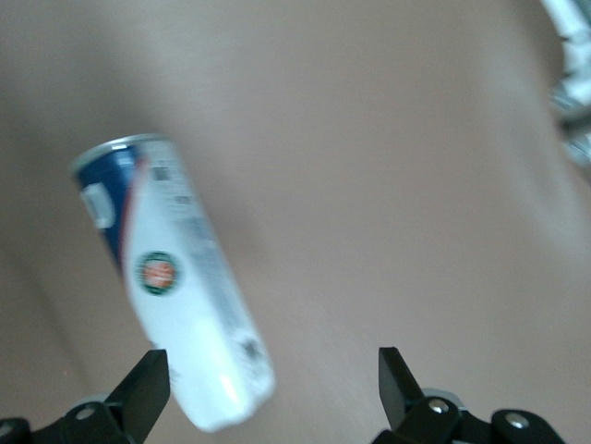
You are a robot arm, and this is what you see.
1. Does the spot at pixel column 379, row 141 fall at a range of less than 80 cm from the camera?
[a] Yes
[b] No
[a] Yes
2. camera to the spot at pixel column 35, row 275 distance pls
[a] 11.2 cm
[b] 18.1 cm
[c] 29.2 cm
[d] 47.1 cm
[c] 29.2 cm
3. Does the spot at pixel column 390, row 96 appear deeper in the image than the spot at pixel column 11, row 140?
[a] Yes
[b] No
[a] Yes
4. How far do you reckon the spot at pixel column 234, row 365 is from the spot at pixel column 11, row 140?
[a] 26.3 cm
[b] 12.1 cm
[a] 26.3 cm
5. what depth is the spot at pixel column 46, row 26 at
[a] 14.7 cm
[b] 30.6 cm
[c] 7.0 cm
[b] 30.6 cm
6. For this image, determine the depth of the spot at pixel column 234, row 365.
[a] 40.1 cm
[b] 23.3 cm
[b] 23.3 cm
